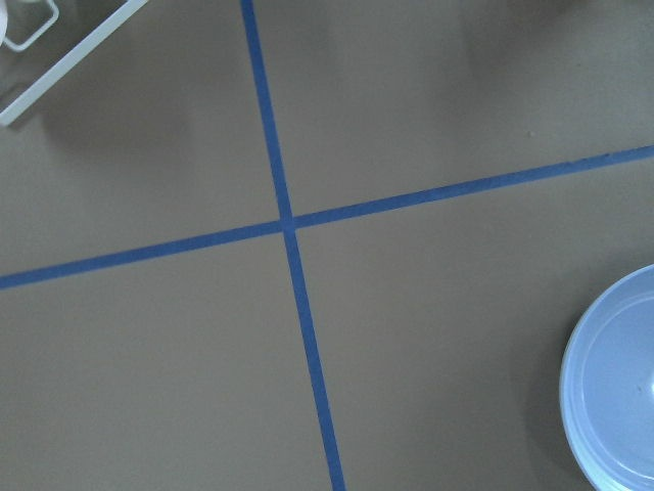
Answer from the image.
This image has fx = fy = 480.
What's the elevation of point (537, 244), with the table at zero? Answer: about 0.0 cm
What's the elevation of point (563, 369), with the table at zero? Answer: about 1.9 cm
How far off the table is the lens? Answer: about 37.2 cm
